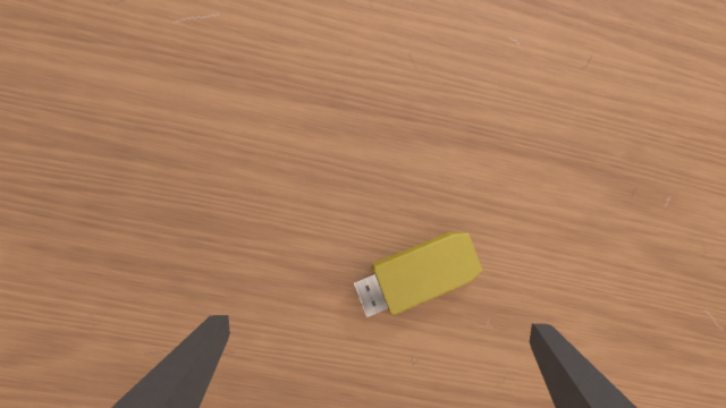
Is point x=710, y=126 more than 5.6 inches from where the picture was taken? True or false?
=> True.
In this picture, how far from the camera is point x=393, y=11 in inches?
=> 7.3 inches.
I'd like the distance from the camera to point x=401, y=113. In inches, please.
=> 7.3 inches.
